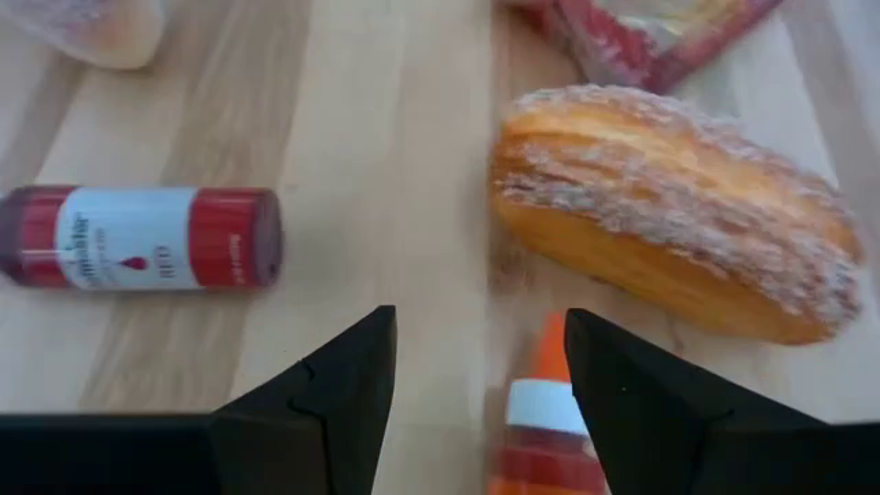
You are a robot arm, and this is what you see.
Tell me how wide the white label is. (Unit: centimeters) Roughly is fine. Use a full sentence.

The estimated width of the white label is 4 centimetres.

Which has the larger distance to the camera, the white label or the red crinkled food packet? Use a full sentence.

Between the white label and the red crinkled food packet, the object deeper in the scene is the red crinkled food packet.

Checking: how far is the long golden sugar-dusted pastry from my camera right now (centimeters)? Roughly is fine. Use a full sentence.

The photo places the long golden sugar-dusted pastry at a depth of 13 centimetres.

